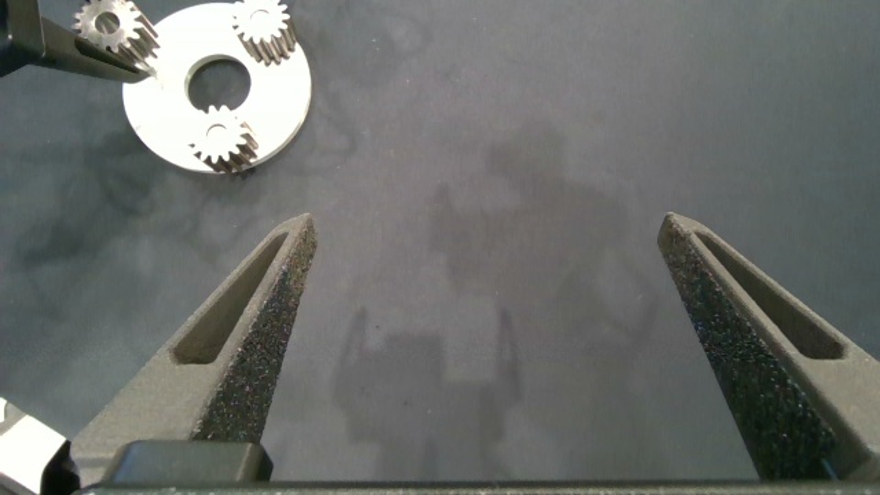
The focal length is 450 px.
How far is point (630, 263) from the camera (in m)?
0.345
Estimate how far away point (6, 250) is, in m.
0.315
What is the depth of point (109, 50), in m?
0.280
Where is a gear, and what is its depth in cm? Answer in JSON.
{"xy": [261, 22], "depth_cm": 32.0}
